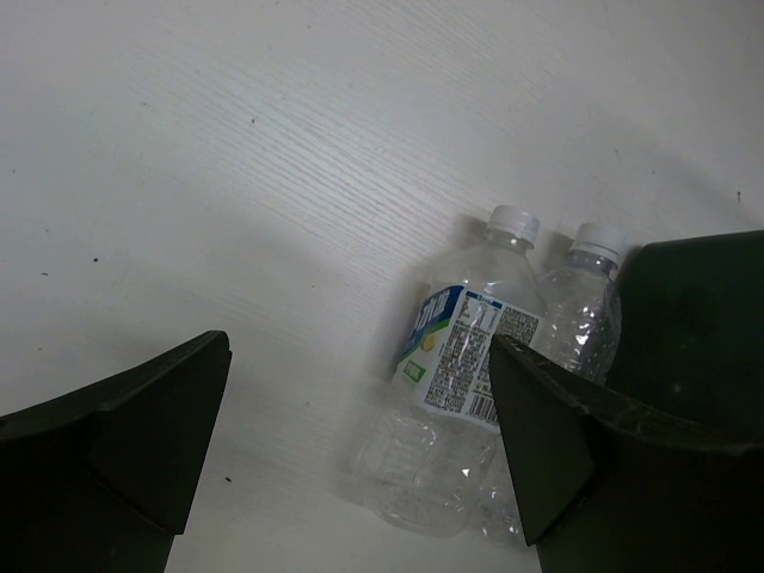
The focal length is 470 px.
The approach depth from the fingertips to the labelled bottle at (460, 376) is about 45 millimetres.
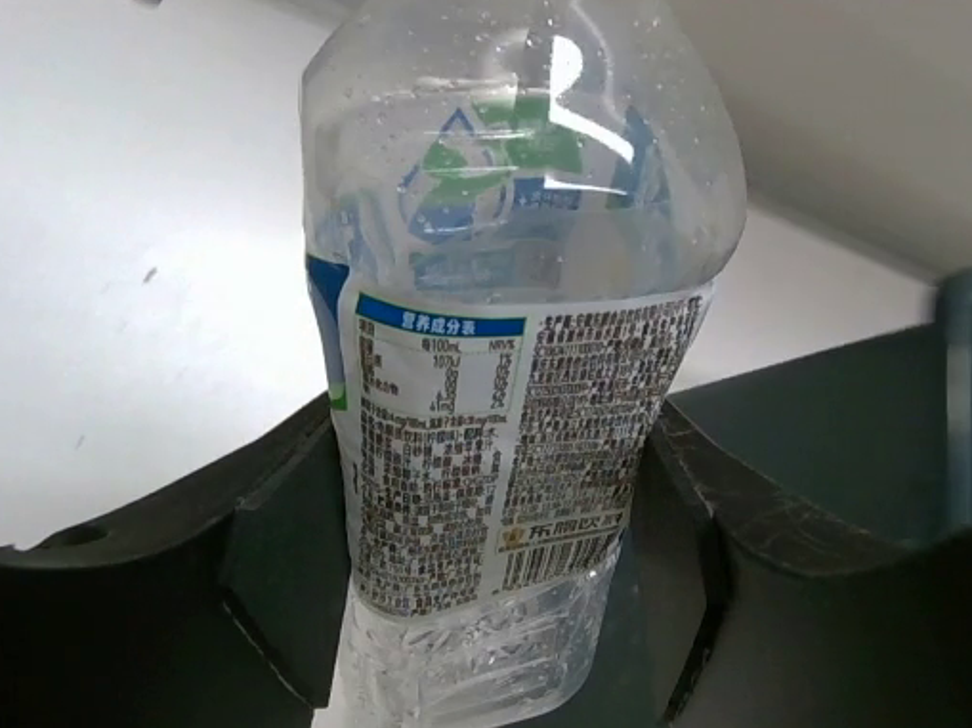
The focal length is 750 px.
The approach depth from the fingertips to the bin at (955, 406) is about 50 millimetres.
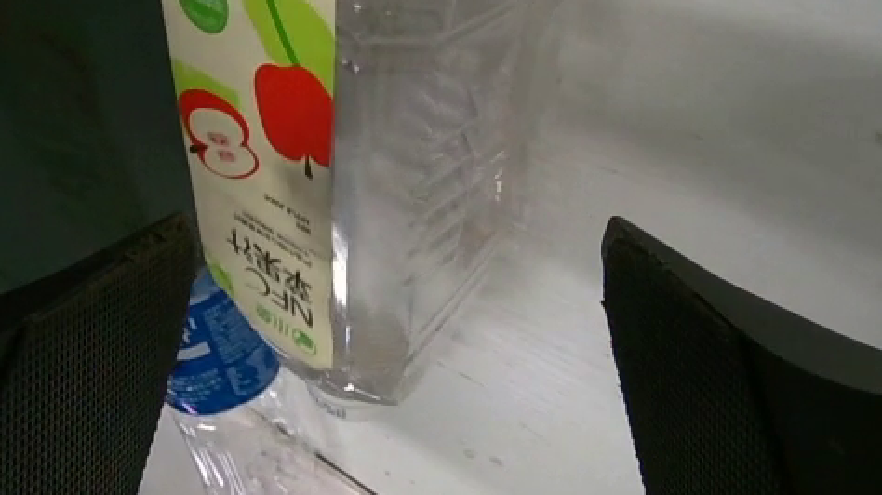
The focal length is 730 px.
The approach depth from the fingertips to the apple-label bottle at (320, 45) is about 21 millimetres.
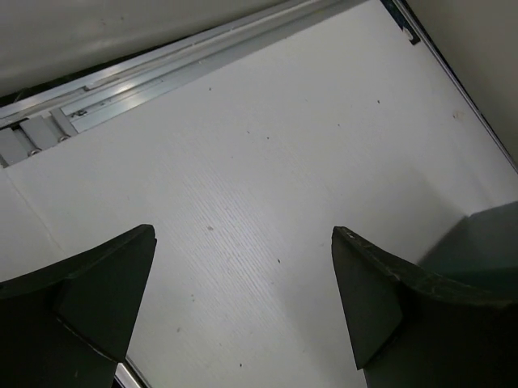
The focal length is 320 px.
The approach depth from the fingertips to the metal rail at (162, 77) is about 271 millimetres.
